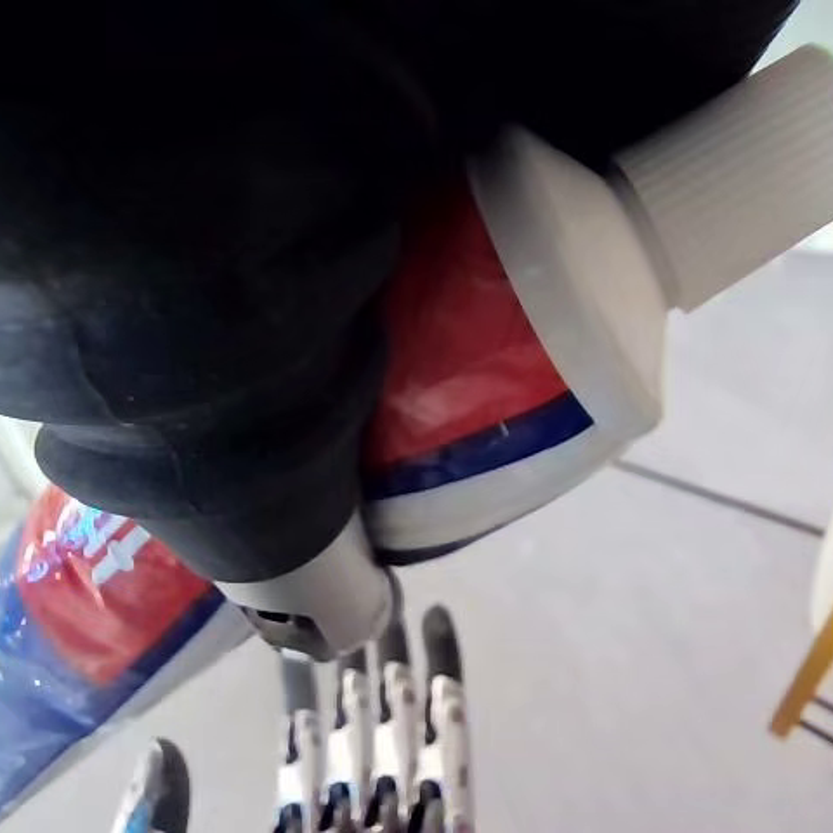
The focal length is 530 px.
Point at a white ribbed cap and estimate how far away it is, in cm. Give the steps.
Position in the image: (776, 157)
Endpoints: (711, 103), (792, 243)
Size in the image = √((792 - 711)² + (243 - 103)²) = 162 px
Actual size ≈ 2.2 cm
Distance = focal length · actual size / size in the image = 530 · 2.2 / 162 = 7.2 cm
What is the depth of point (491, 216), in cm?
6.4
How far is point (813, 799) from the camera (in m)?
0.563
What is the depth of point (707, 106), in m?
0.070
